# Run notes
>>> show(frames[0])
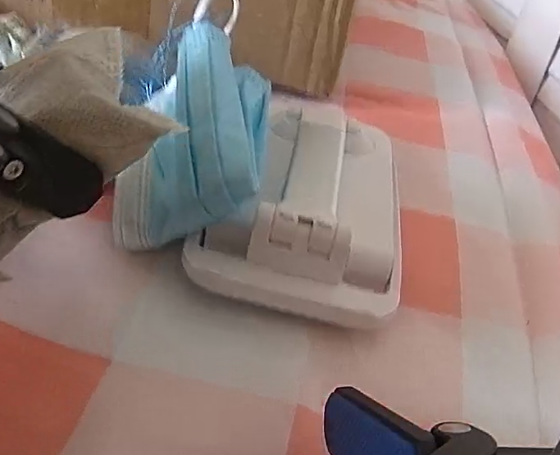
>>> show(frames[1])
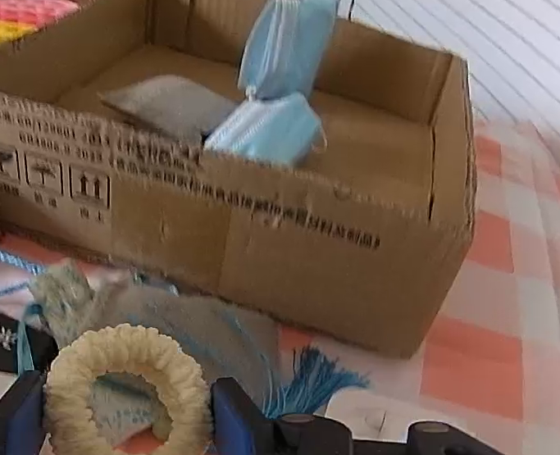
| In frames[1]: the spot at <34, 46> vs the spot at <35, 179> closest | the spot at <35, 179> |
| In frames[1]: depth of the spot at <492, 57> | 62.8 cm |
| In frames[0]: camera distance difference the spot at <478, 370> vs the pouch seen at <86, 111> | 5.0 cm |
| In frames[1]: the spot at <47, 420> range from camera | 11.6 cm |
